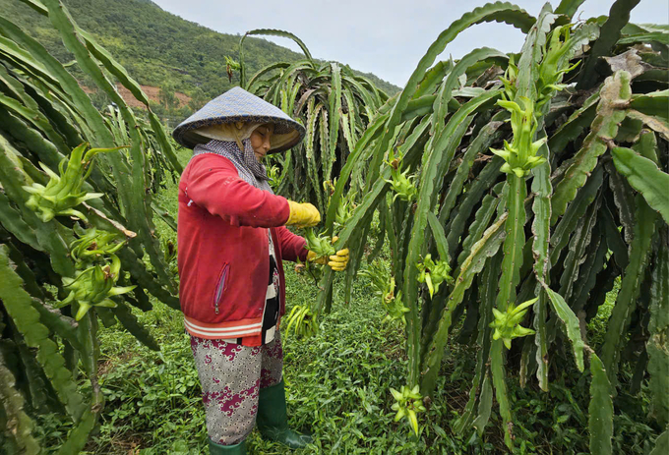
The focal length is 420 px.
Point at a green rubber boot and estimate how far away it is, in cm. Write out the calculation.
Pixel: (277, 419)
Edge pixels: (262, 388), (292, 448)
Apparent size = sqrt((292 - 262)^2 + (448 - 388)^2) = 67 px
Real size ≈ 32.1 cm
Distance = focal length * real size / apparent size = 420 * 32.1 / 67 = 201.2 cm
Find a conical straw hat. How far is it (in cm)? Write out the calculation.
Pixel: (235, 115)
Edge pixels: (181, 122), (303, 127)
Apparent size = sqrt((303 - 181)^2 + (127 - 122)^2) = 122 px
Real size ≈ 48.1 cm
Distance = focal length * real size / apparent size = 420 * 48.1 / 122 = 165.6 cm
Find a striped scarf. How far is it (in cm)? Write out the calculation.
Pixel: (239, 160)
Edge pixels: (199, 143), (273, 192)
Apparent size = sqrt((273 - 199)^2 + (192 - 143)^2) = 89 px
Real size ≈ 35.7 cm
Distance = focal length * real size / apparent size = 420 * 35.7 / 89 = 168.5 cm
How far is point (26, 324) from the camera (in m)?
0.94
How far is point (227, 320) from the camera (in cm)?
160.8
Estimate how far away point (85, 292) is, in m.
0.97
